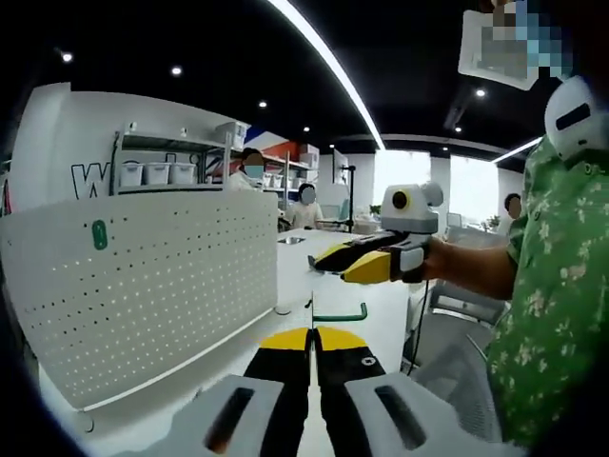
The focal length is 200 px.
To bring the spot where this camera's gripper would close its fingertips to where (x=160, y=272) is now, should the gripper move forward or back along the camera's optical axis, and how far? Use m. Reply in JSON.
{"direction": "forward", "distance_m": 0.161}

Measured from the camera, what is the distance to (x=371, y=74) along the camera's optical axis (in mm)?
2130

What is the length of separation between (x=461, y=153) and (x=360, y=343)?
6.23m

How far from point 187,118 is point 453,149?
242.06 inches

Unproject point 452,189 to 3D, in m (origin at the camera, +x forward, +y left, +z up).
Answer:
(4.442, -3.946, 1.194)

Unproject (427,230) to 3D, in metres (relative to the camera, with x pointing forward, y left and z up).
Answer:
(0.225, -0.151, 0.003)

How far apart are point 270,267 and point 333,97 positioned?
349.1cm

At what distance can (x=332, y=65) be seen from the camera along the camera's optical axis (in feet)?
5.13

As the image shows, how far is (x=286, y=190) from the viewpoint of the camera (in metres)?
3.83

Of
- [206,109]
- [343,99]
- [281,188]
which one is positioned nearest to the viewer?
[206,109]

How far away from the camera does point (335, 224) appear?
2.31 m

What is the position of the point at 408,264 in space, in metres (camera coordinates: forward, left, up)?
(0.191, -0.104, -0.032)

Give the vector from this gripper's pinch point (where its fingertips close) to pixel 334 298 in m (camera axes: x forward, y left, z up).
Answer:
(0.589, -0.095, -0.190)

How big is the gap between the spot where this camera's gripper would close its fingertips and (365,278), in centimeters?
7.5

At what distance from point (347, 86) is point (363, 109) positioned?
0.77 m

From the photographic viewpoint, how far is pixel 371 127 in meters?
3.45

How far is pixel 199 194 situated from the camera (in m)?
0.35

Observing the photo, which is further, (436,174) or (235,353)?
(436,174)

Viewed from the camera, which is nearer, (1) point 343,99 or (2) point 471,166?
(1) point 343,99

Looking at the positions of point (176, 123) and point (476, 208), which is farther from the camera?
point (476, 208)

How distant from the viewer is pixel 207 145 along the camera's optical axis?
2.21 m

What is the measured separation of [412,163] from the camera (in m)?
4.93

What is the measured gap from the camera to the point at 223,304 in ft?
1.42

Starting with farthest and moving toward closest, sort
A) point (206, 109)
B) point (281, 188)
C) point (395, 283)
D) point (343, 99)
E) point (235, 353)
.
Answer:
point (281, 188)
point (343, 99)
point (206, 109)
point (395, 283)
point (235, 353)

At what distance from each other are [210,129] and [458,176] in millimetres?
5960

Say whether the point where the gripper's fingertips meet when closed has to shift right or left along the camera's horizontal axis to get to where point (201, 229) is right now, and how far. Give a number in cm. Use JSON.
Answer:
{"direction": "left", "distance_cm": 21.5}

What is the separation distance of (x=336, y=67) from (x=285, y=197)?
2631mm
